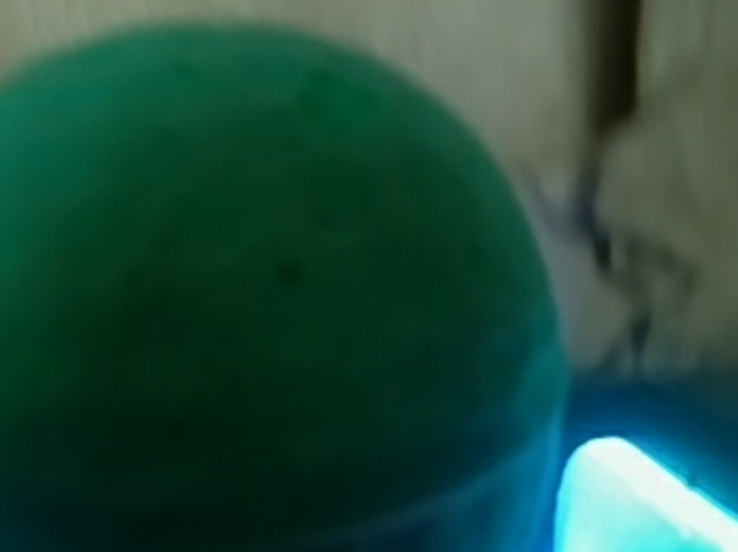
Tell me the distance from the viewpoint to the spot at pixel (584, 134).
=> Approx. 0.063 m
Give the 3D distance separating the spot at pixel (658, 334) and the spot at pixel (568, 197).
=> Approx. 0.017 m
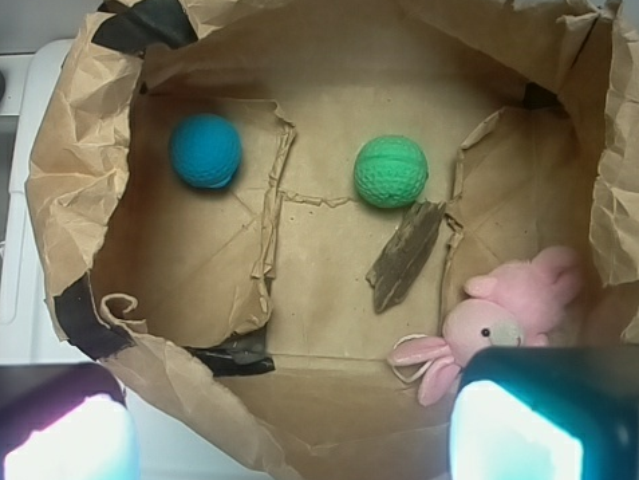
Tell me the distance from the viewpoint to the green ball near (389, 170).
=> Approx. 0.239 m
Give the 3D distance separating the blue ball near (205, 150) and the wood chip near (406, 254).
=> Approx. 0.127 m
